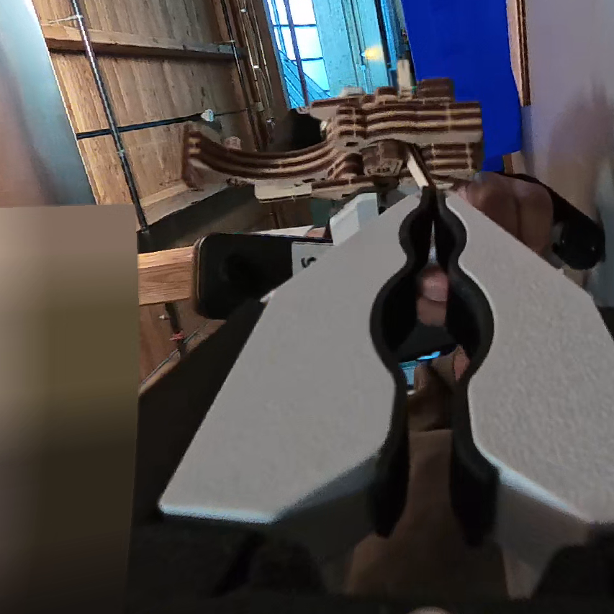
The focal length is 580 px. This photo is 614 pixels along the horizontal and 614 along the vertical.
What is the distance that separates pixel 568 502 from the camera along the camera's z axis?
2.48 inches

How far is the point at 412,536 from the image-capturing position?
1.088ft

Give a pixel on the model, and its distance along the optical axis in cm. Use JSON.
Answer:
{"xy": [379, 145], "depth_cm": 15.3}

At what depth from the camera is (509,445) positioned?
70mm

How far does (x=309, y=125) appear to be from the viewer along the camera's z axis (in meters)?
0.611

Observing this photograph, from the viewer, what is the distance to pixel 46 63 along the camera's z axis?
251.7cm

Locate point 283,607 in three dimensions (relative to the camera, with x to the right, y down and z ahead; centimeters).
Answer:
(-0.1, 2.7, 5.7)

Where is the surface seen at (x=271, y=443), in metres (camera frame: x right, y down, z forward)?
(-0.003, 0.016, 0.077)

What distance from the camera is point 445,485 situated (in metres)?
0.354

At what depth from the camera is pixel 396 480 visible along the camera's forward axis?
0.077 meters

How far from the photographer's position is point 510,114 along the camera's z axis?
57.5 cm
